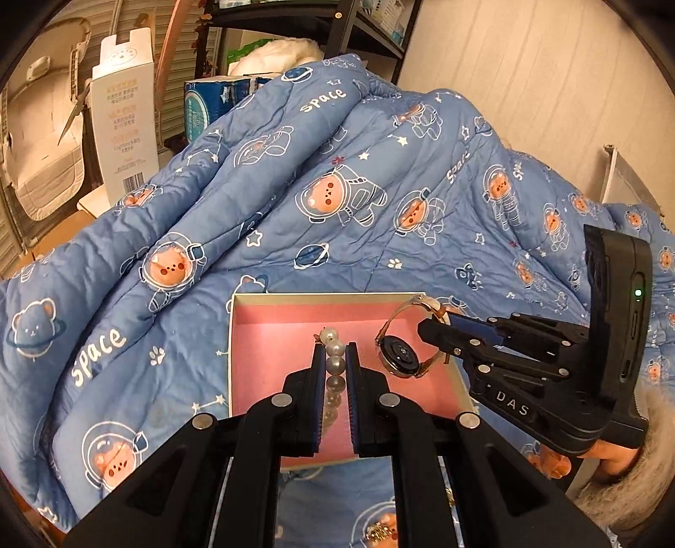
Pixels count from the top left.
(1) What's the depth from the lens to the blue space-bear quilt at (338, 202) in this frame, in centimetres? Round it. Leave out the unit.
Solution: 30
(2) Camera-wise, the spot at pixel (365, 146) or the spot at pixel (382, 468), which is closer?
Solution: spot at pixel (382, 468)
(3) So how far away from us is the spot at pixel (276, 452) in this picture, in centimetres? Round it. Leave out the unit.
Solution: 6
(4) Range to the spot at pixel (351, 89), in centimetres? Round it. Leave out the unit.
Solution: 32
